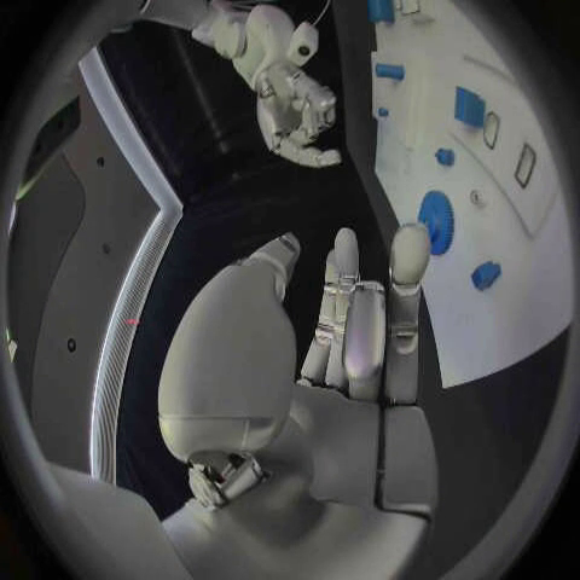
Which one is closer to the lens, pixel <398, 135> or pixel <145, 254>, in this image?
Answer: pixel <398, 135>
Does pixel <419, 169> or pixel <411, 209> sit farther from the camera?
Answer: pixel <411, 209>
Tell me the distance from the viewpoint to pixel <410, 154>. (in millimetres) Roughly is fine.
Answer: about 172 millimetres
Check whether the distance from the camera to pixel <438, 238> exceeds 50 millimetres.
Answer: yep
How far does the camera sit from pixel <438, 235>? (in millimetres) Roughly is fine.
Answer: about 132 millimetres
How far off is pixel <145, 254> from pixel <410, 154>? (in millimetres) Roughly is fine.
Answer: about 1827 millimetres
